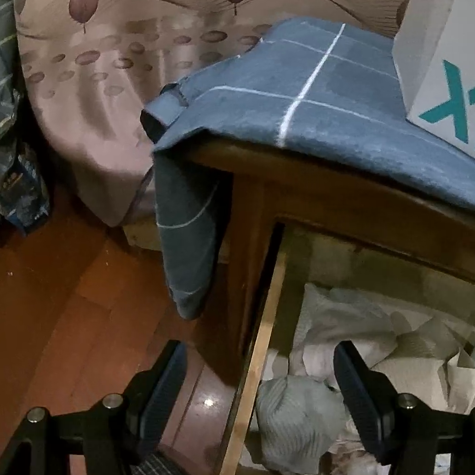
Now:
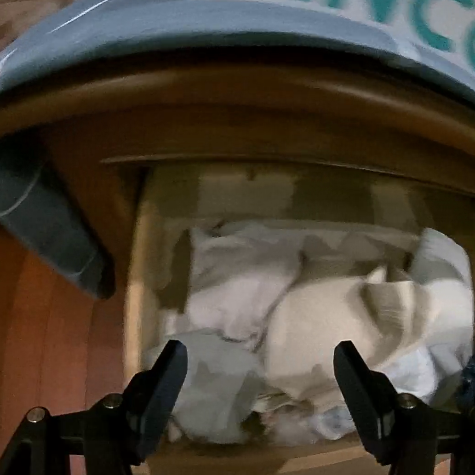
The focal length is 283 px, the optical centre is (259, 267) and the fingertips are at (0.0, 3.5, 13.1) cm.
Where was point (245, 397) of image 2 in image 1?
[327, 439]
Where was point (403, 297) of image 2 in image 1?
[474, 380]
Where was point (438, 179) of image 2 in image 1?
out of view
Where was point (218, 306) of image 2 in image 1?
[328, 360]
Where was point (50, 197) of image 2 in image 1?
[208, 225]
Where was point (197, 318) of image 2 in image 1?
[307, 366]
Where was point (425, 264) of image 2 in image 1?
out of view
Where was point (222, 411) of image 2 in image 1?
[306, 447]
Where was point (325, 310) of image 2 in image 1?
[410, 379]
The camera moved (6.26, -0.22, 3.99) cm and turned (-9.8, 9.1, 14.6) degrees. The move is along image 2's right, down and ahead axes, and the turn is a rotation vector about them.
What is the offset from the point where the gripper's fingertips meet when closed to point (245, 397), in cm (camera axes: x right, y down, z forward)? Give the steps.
Same point in image 1: (327, 439)
Lens distortion: too large to triangulate
Estimated depth ≈ 18.3 cm
Right of the camera ≈ -1.0 cm
Down from the camera ≈ 9.2 cm
Offset = (right, down, depth) - fingertips = (-1.0, 9.2, 18.3) - (0.0, 3.5, 13.1) = (-1.0, 5.7, 5.2) cm
If I closed now, would that point be between the fingertips? no
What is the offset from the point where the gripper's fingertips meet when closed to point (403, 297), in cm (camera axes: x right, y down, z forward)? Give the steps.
Same point in image 1: (474, 380)
Lens distortion: too large to triangulate
Estimated depth ≈ 15.3 cm
Right of the camera ≈ 8.6 cm
Down from the camera ≈ 1.8 cm
Offset = (right, down, depth) - fingertips = (8.6, 1.8, 15.3) - (0.0, 3.5, 13.1) = (8.6, -1.7, 2.2) cm
If I closed now, would that point be between the fingertips? no
